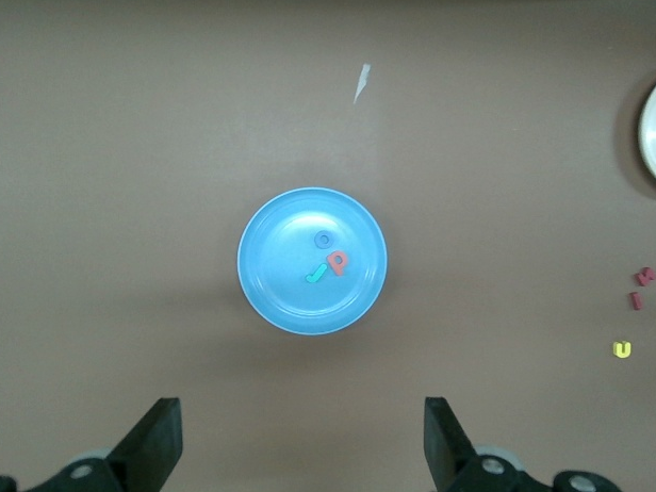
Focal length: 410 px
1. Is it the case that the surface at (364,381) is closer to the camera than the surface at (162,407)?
no
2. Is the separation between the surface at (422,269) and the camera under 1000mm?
yes
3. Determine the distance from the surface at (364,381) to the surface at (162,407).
around 486mm
